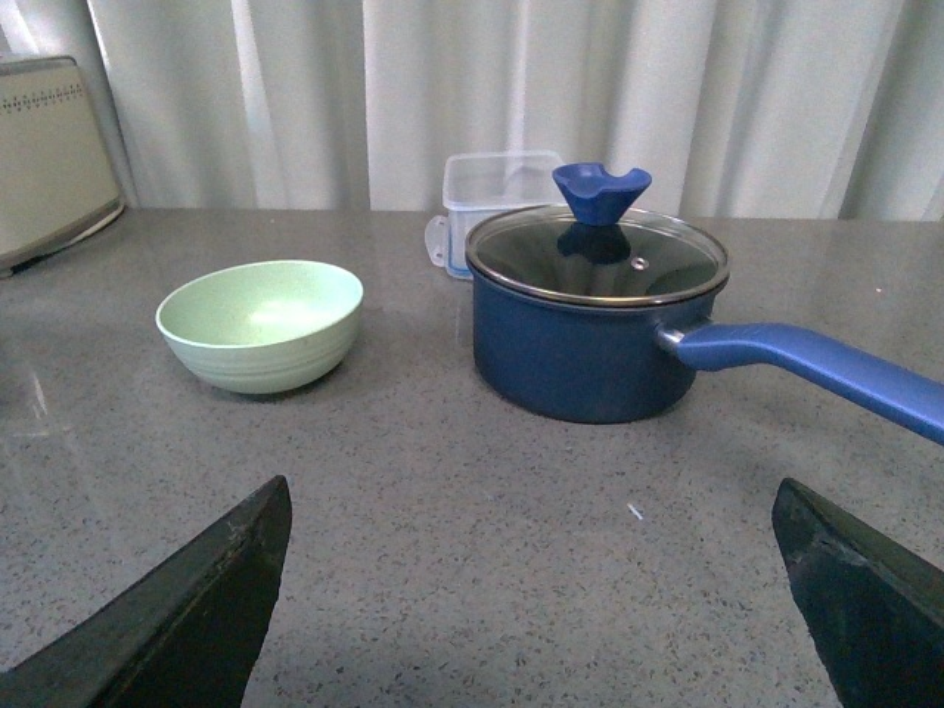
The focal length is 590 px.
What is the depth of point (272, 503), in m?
0.090
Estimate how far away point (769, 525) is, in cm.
29.6
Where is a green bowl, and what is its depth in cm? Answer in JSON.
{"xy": [257, 328], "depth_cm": 44.5}
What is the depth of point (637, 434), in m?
0.358
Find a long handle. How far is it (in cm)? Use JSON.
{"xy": [893, 391], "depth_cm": 23.4}
